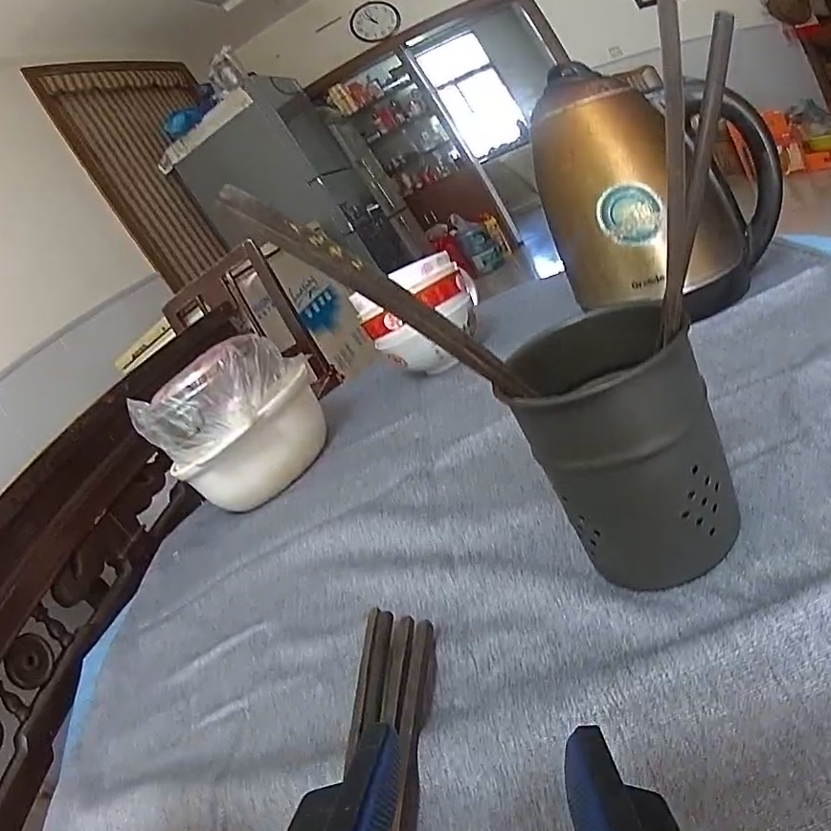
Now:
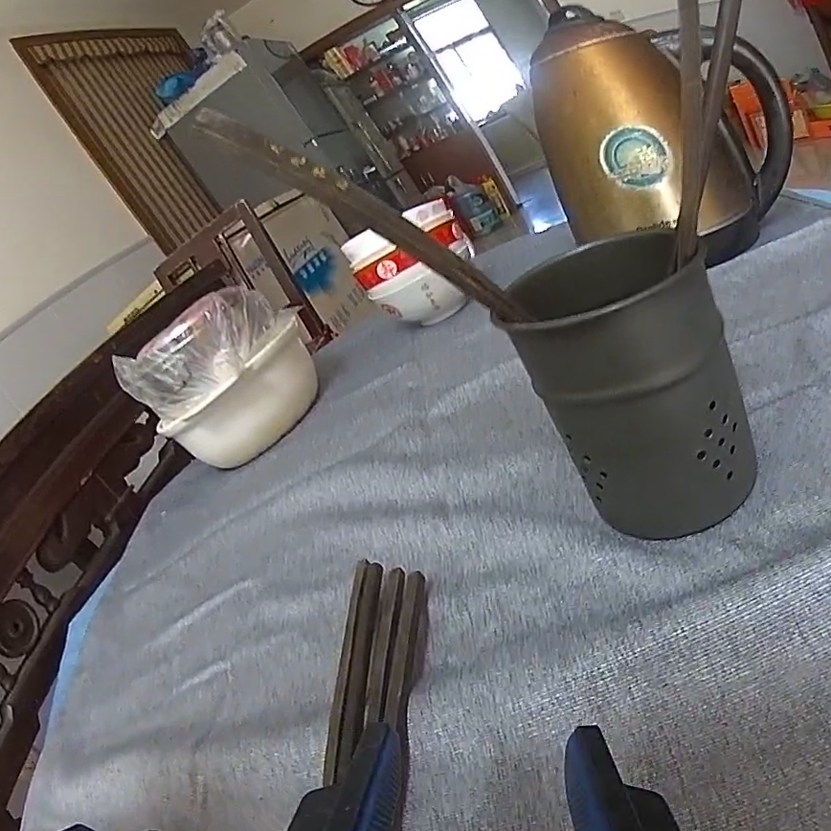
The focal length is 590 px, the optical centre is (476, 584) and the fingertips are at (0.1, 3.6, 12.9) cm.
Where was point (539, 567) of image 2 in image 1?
[538, 617]
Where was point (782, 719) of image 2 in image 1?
[756, 754]
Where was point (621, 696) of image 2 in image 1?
[612, 735]
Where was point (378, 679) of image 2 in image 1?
[390, 718]
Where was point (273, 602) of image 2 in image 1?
[288, 645]
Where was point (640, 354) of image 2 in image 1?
[629, 426]
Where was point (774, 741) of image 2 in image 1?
[748, 774]
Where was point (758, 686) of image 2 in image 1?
[735, 725]
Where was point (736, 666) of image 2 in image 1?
[715, 707]
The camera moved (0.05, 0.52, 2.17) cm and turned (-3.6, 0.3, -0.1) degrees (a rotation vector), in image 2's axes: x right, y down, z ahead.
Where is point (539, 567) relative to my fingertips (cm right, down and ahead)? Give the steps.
Match in image 1: (538, 617)
Lens distortion: small
Corrected for the turn = (538, 617) rotated by (3.6, -0.3, 0.1) degrees = (535, 580)
Disparity in y = 580 - 567 = 13 px
Pixels from centre = 580 - 584 = -4 px
Depth = (focal length · move down - pixels from centre · move ahead) / disparity = (590 · 0.52 - (-4) · 2.17) / 13 = (306.8 - (-8.68)) / 13 = 315.48 / 13 = 24.3 cm
Right of the camera = (x - centre x) · depth / focal length = (539 - 476) · 24.3 / 590 = 2.6 cm
Down from the camera = (y - centre y) · depth / focal length = (567 - 584) · 24.3 / 590 = -0.7 cm
From the fingertips = (right, down, depth) - fingertips = (2.6, -0.7, 24.3) - (0.1, 3.6, 12.9) = (2.5, -4.3, 11.4) cm
Between the fingers? no
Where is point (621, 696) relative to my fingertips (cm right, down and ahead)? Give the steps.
Match in image 1: (612, 735)
Lens distortion: small
Corrected for the turn = (612, 735) rotated by (3.6, -0.3, 0.1) degrees = (607, 696)
Disparity in x = 607 - 621 = -14 px
Pixels from centre = 607 - 476 = 131 px
Depth = (focal length · move right - pixels from centre · move ahead) / disparity = (590 · 0.05 - 131 · 2.17) / (-14) = (29.5 - 284.27) / (-14) = -254.77 / (-14) = 18.2 cm
Right of the camera ≈ 4.6 cm
Down from the camera ≈ 3.5 cm
From the fingertips = (right, down, depth) - fingertips = (4.6, 3.5, 18.2) - (0.1, 3.6, 12.9) = (4.5, -0.1, 5.3) cm
Between the fingers? no
